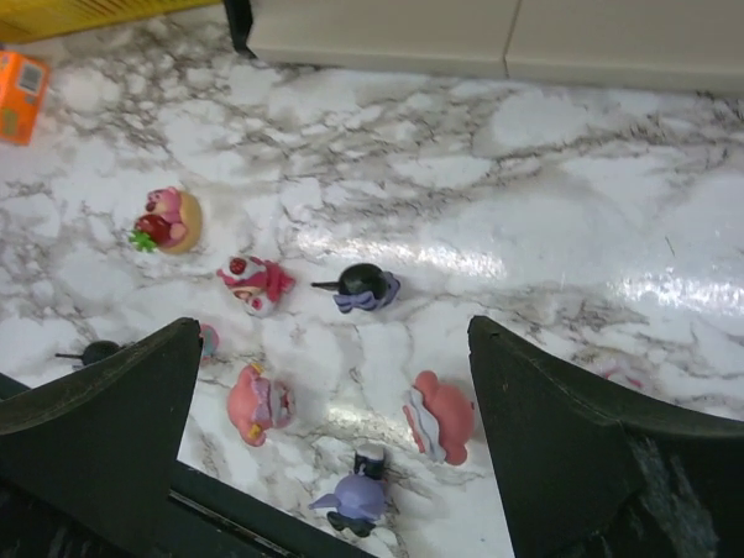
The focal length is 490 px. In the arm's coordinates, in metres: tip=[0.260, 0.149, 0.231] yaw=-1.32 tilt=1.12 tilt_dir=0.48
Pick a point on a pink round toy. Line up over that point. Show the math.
Pink round toy: at (440, 416)
Going straight down, the gripper lands at: (477, 344)
Offset right in the image ≈ -0.013 m
Offset up in the image ≈ -0.044 m
Image right, in the arm's axes = (cos(yaw), sin(yaw)) = (cos(-1.32), sin(-1.32)) = (0.248, -0.969)
Image up, in the arm's axes = (-sin(yaw), cos(yaw)) = (0.969, 0.248)
Move = offset right × image right + offset up × image up = -0.013 × (0.248, -0.969) + (-0.044) × (0.969, 0.248) = (-0.046, 0.002) m
New position = tip + move = (0.260, 0.149) + (-0.046, 0.002) = (0.214, 0.151) m
Distance to move = √((-0.046)² + 0.002²) = 0.046 m
Lined up before moving (within 0.02 m)? 0.046 ≥ 0.02, so no
